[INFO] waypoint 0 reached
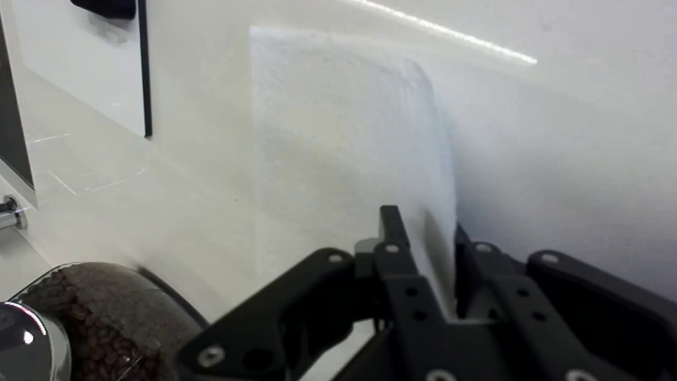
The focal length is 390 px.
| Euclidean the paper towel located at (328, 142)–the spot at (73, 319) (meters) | 0.24 |
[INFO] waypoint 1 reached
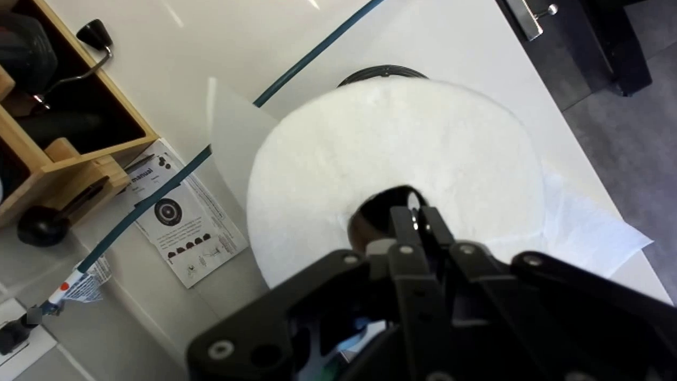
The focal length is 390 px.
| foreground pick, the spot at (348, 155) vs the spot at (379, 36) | spot at (348, 155) |
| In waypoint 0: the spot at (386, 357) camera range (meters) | 0.08 |
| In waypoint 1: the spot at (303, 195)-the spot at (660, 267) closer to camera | spot at (303, 195) |
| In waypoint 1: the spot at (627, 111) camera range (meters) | 1.30 |
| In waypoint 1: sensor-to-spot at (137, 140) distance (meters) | 0.53 |
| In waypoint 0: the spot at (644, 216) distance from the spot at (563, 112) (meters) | 0.05 |
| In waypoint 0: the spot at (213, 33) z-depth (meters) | 0.24 |
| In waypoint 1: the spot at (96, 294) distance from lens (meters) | 0.42 |
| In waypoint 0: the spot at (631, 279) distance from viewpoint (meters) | 0.15 |
